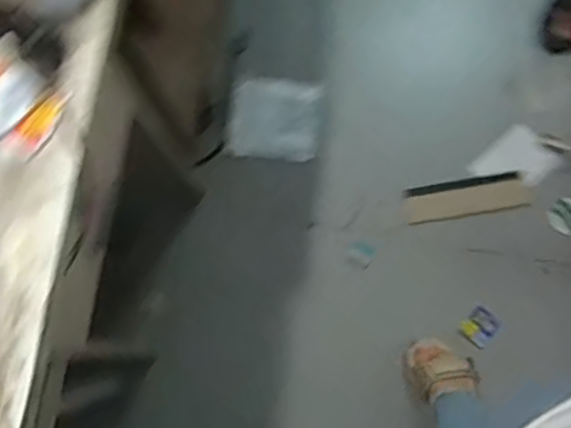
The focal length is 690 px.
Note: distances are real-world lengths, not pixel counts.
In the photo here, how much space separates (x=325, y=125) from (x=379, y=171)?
0.449ft

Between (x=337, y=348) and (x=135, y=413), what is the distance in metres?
0.40

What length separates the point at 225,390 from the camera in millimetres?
1318

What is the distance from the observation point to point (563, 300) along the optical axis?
50.21 inches

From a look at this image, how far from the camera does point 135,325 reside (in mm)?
1305

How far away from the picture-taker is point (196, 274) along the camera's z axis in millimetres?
1340

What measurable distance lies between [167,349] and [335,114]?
1.831ft

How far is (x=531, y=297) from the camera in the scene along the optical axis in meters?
1.28

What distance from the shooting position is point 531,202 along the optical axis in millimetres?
1308

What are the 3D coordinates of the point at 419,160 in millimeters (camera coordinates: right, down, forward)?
(259, -103, 1342)

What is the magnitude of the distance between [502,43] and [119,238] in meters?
0.82

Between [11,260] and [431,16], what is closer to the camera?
[11,260]

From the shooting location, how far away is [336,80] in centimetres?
134.6

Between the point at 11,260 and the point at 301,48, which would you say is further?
the point at 301,48

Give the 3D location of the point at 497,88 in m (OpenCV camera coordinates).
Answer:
(0.406, -0.240, 1.342)

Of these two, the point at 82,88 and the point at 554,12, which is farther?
the point at 554,12

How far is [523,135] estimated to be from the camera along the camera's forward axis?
1325mm

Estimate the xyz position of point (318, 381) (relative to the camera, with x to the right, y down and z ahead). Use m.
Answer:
(0.062, 0.319, 1.312)

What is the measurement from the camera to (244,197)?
4.381ft

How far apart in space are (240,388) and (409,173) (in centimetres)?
52.5

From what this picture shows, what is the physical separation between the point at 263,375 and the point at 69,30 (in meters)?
0.88
